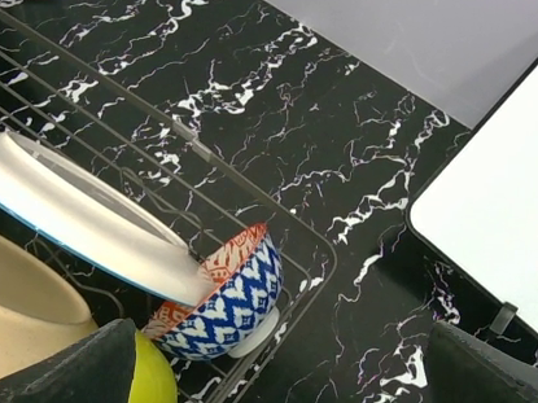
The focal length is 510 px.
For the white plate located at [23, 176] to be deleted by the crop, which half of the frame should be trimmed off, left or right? Left
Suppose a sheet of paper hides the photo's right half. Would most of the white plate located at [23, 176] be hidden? No
